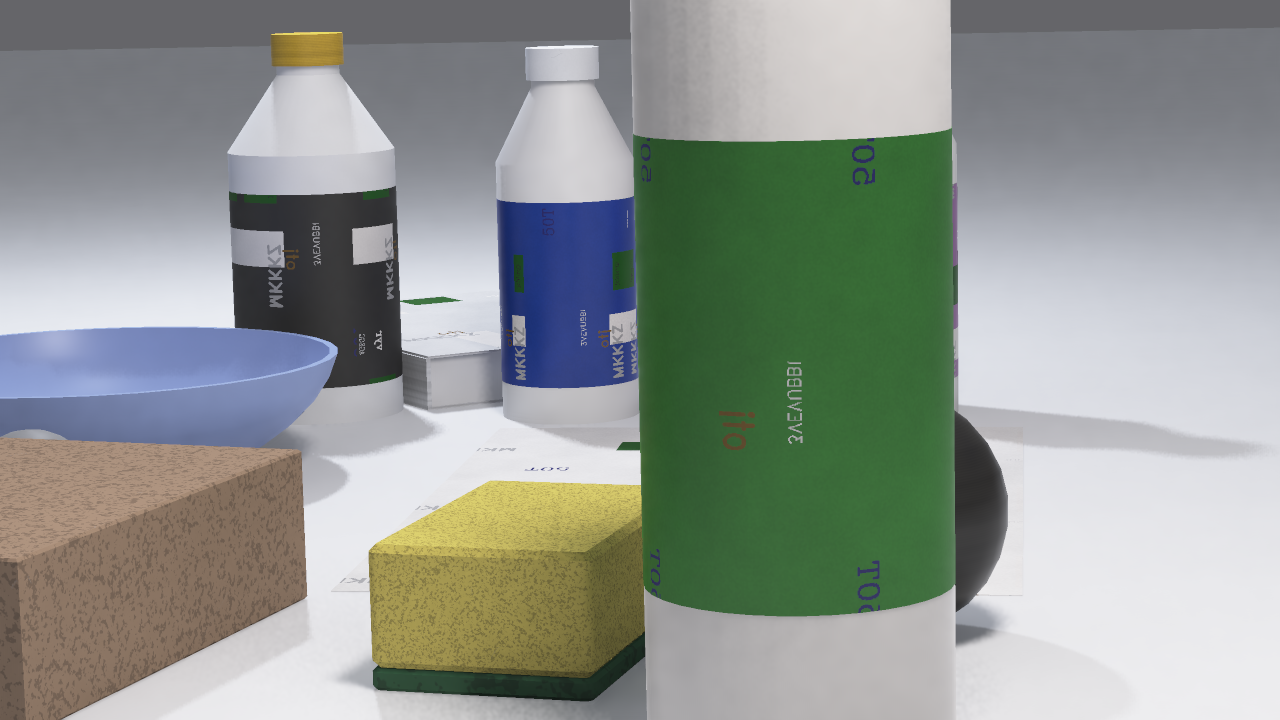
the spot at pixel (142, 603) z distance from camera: 0.797 meters.
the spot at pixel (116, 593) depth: 0.784 meters.
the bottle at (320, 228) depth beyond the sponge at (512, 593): 0.436 meters.
